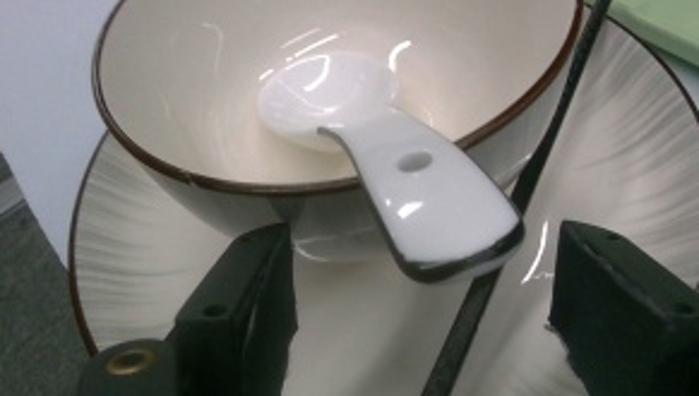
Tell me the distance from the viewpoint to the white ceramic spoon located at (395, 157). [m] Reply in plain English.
Maybe 0.083 m.
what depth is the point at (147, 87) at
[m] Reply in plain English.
0.139 m.
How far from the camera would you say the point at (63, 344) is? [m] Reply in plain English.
Maybe 0.922 m.
